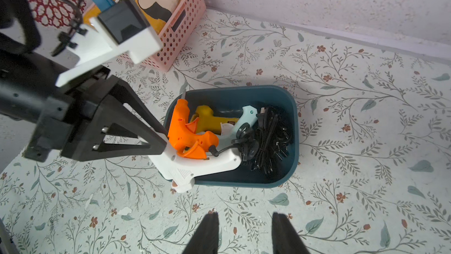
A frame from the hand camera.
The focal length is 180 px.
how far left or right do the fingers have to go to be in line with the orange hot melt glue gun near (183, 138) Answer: 3.7 inches to the left
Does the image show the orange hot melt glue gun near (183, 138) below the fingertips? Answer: no
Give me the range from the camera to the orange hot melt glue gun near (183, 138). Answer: 10.8 inches
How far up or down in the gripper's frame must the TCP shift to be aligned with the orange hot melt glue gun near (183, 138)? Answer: 2.2 inches down
